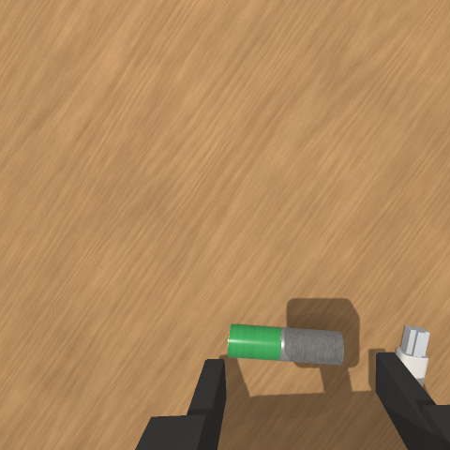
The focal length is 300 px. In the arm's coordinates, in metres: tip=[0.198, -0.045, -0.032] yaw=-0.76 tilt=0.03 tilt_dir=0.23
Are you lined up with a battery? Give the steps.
Battery: pixel (285, 344)
Going straight down, the gripper lands at: (297, 361)
Offset right in the picture ≈ -0.007 m
Offset up in the picture ≈ 0.013 m
Picture right, in the arm's axes = (cos(yaw), sin(yaw)) = (cos(-0.76), sin(-0.76)) = (0.725, -0.689)
Picture up, in the arm's axes = (-sin(yaw), cos(yaw)) = (0.689, 0.725)
Move = offset right × picture right + offset up × picture up = -0.007 × (0.725, -0.689) + 0.013 × (0.689, 0.725) = (0.004, 0.014) m
New position = tip + move = (0.198, -0.045) + (0.004, 0.014) = (0.202, -0.031) m
Length of the move = √(0.004² + 0.014²) = 0.015 m
Lined up (within 0.02 m)? 0.015 < 0.02, so yes
